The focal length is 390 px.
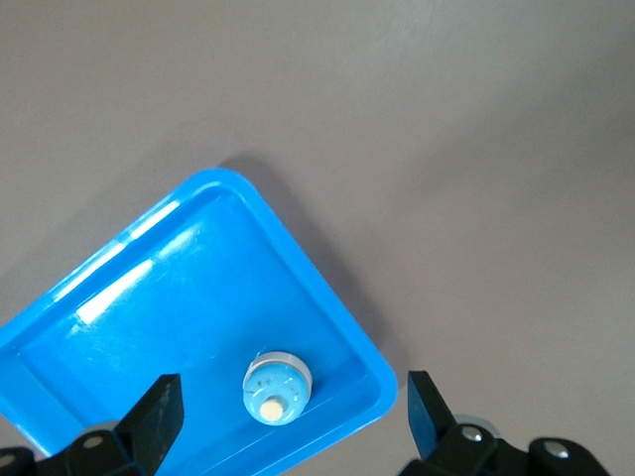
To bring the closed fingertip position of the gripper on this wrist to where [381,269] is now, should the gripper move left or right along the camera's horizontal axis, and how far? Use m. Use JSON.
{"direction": "right", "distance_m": 0.064}

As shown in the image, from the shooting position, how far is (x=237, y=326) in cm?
35.5

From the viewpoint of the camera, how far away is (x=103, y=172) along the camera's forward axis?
328mm

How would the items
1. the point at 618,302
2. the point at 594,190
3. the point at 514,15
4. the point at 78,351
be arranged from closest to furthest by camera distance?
1. the point at 514,15
2. the point at 594,190
3. the point at 618,302
4. the point at 78,351

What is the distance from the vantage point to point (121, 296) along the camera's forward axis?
0.35 m

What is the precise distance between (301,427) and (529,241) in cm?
26.7

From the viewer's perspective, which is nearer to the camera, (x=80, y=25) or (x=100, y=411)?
(x=80, y=25)

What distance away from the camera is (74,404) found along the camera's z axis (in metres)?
0.38

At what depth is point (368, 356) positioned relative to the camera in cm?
31.3

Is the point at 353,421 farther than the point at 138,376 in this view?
No

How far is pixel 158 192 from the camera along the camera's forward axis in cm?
33.0

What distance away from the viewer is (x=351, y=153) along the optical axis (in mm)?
312

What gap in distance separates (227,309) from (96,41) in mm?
246

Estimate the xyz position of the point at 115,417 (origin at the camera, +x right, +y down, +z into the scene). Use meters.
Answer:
(-0.206, 0.180, 0.383)

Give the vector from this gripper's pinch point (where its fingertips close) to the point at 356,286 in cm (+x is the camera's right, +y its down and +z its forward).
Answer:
(4.3, -1.9, 17.5)

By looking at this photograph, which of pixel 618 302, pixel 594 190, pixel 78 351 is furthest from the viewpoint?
pixel 78 351

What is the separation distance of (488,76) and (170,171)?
0.875 feet

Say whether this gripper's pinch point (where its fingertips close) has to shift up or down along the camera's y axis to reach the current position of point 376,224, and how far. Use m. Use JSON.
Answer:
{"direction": "up", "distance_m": 0.072}

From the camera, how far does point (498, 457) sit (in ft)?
0.32

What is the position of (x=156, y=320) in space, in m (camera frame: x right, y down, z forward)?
(-0.153, 0.076, 0.358)

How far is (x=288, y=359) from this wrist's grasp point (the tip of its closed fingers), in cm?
18.9

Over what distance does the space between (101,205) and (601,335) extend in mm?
456

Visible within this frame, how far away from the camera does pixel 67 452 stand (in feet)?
0.33

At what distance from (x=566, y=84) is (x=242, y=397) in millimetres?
388

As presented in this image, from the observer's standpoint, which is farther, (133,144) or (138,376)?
(138,376)

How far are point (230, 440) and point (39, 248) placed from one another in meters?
0.26

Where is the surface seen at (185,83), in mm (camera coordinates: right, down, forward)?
(-109, -125, 307)
